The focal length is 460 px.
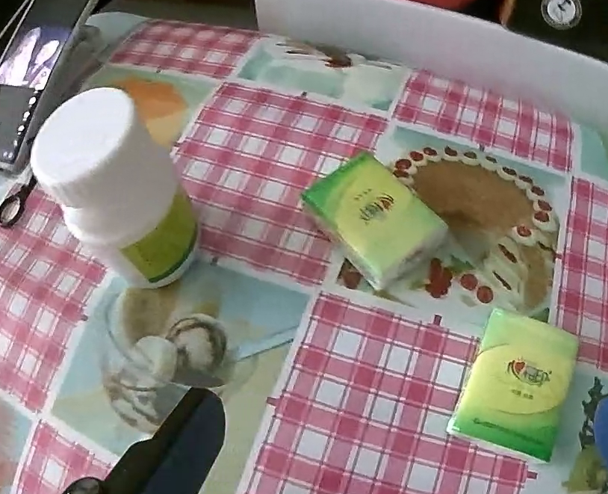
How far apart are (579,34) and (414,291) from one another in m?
0.229

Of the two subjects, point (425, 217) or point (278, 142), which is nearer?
point (425, 217)

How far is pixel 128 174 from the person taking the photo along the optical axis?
0.560ft

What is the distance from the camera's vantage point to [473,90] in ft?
0.962

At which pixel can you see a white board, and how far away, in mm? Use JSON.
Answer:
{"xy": [484, 66], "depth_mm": 313}

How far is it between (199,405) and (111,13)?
431 mm

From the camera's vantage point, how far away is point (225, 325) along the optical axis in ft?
0.753

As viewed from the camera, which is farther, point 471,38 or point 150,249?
point 471,38

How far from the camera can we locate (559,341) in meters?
0.181

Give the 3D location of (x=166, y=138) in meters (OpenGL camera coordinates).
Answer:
(-0.094, 0.071, -0.292)

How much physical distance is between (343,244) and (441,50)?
0.645 feet

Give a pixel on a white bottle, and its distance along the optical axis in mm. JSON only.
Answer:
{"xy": [118, 185], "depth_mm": 170}

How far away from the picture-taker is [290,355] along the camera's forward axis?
0.218 meters

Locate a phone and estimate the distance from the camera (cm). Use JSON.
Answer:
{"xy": [36, 73], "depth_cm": 30.0}

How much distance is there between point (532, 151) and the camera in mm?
263

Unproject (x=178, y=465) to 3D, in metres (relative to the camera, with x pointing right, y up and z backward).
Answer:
(-0.028, -0.044, -0.086)

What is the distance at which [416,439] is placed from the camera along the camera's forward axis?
191 mm

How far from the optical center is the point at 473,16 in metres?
0.296

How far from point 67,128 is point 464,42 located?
279 millimetres

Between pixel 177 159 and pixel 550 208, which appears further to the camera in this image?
pixel 177 159
